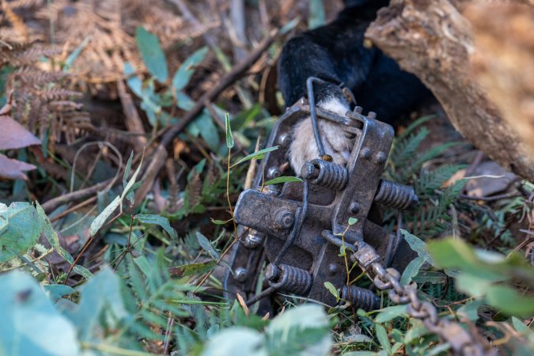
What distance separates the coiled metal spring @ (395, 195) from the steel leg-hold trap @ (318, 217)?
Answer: Approximately 6.5 cm.
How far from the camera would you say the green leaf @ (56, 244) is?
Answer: It's 69.2 cm away.
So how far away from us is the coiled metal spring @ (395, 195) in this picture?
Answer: Its depth is about 72.1 cm.
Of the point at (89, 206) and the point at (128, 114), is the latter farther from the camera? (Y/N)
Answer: Y
